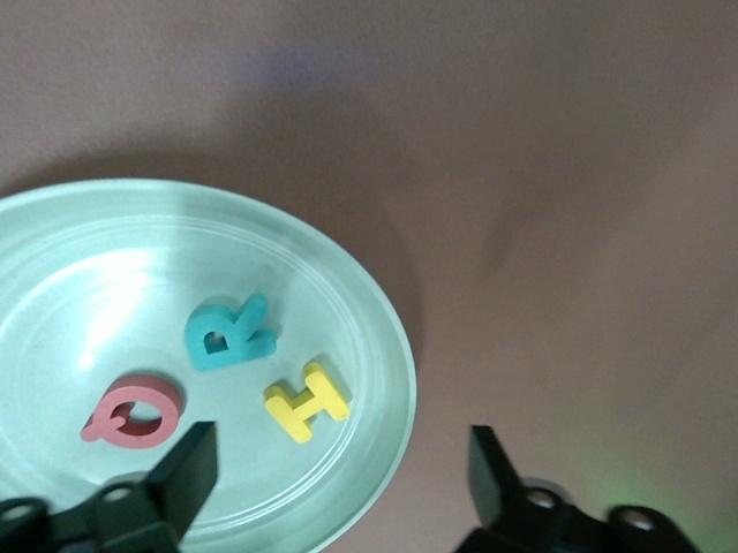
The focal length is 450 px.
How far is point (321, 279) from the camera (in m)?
0.179
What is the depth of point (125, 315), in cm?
17.2
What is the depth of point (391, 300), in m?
0.202
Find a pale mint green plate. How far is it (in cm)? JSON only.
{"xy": [108, 262], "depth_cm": 16.2}
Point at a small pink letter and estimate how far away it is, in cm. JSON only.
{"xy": [111, 425], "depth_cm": 18.1}
